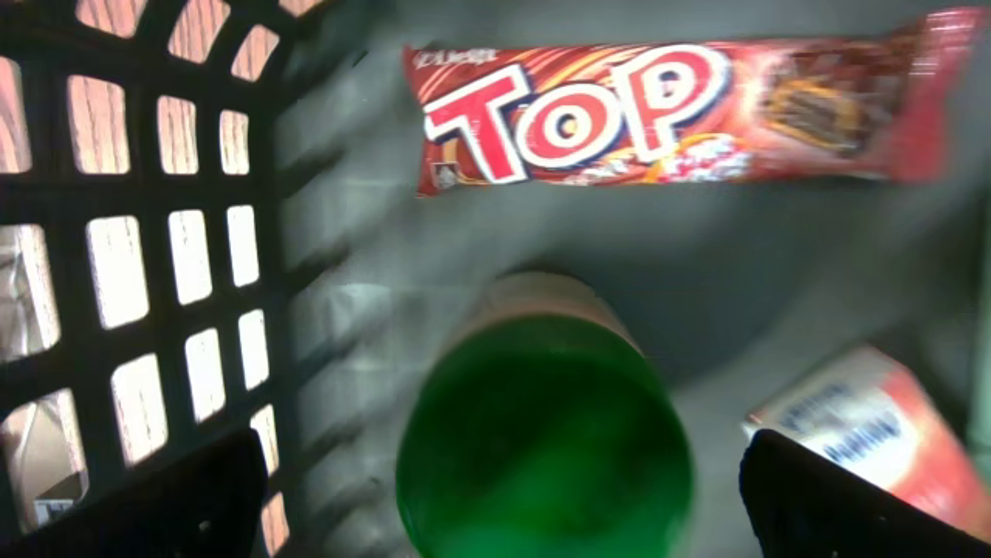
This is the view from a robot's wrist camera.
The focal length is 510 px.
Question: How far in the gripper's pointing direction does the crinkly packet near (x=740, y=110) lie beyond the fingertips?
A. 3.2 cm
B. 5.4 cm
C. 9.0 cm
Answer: C

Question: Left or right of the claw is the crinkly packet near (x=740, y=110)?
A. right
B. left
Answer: A

